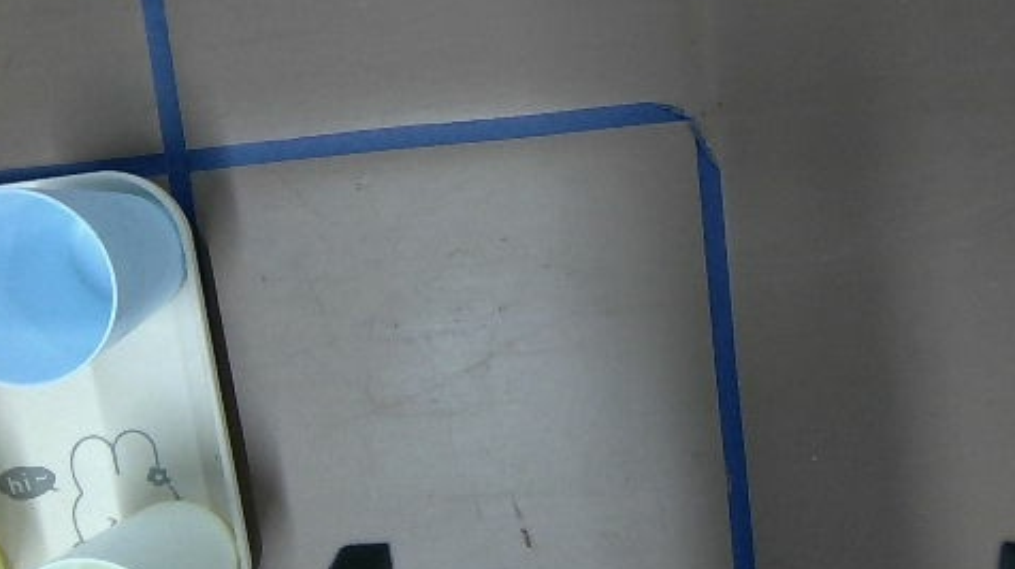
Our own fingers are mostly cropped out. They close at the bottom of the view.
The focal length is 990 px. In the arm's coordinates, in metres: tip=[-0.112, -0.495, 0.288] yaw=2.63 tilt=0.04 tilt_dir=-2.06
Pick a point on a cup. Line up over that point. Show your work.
Cup: pixel (52, 273)
Going straight down, the gripper lands at: (661, 289)
Gap right in the image ≈ -0.269 m
Gap up in the image ≈ 0.015 m
Image right, in the arm's axes = (cos(yaw), sin(yaw)) = (cos(2.63), sin(2.63)) = (-0.872, 0.490)
Image up, in the arm's axes = (-sin(yaw), cos(yaw)) = (-0.490, -0.872)
Move = gap right × image right + gap up × image up = -0.269 × (-0.872, 0.490) + 0.015 × (-0.490, -0.872) = (0.227, -0.145) m
Goal = tip + move = (-0.112, -0.495) + (0.227, -0.145) = (0.115, -0.640) m
Distance to move = √(0.227² + (-0.145)²) = 0.269 m
Already lined up (within 0.02 m)? 0.269 ≥ 0.02, so no
